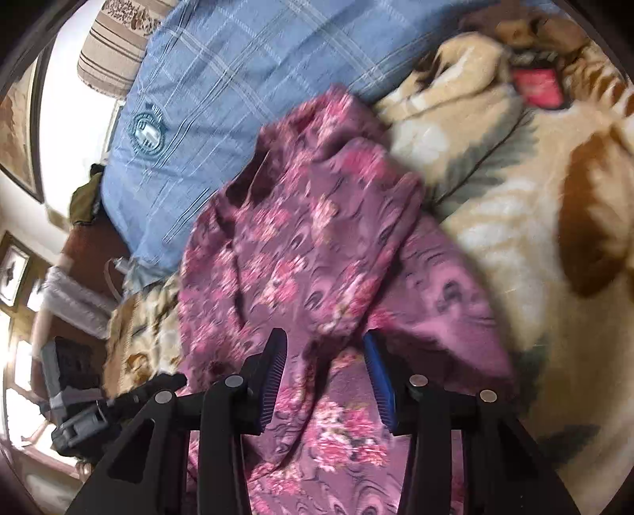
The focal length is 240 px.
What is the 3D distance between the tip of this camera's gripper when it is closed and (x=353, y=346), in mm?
20

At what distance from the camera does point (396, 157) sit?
193 millimetres

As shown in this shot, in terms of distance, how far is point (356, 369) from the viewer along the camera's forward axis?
0.418 ft

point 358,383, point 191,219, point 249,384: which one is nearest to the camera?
point 249,384

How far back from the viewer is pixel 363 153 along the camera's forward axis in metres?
0.166

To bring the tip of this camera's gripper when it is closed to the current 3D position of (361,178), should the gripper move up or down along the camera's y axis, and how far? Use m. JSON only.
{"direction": "up", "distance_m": 0.101}

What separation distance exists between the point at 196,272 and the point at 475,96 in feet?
1.464

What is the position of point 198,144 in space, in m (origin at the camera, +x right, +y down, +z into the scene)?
(-0.213, -0.221, 0.346)

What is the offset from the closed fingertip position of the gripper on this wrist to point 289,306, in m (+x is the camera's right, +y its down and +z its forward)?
(-0.026, -0.009, 0.057)

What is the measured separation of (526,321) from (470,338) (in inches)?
1.18

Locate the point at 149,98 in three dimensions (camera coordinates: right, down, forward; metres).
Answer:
(-0.333, -0.335, 0.292)

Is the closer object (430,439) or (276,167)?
(430,439)

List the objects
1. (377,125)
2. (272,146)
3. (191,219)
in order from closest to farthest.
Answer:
(377,125) → (272,146) → (191,219)

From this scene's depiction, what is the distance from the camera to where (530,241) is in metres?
0.087

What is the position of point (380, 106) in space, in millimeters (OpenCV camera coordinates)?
(65, -180, 219)

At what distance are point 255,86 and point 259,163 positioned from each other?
0.117 meters

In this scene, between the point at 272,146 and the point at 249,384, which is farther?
the point at 272,146

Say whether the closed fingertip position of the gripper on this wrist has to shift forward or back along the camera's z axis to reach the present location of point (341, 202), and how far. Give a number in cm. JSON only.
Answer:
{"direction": "forward", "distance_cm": 3.9}

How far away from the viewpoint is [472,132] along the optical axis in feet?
0.477

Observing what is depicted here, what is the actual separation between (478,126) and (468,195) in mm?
84

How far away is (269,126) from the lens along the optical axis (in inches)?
10.98

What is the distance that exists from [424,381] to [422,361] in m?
0.032

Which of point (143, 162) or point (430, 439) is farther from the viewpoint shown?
point (143, 162)

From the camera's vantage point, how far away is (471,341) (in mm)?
87

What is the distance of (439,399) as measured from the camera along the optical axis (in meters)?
0.063

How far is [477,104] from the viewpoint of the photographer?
146 millimetres

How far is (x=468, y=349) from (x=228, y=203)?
352 mm
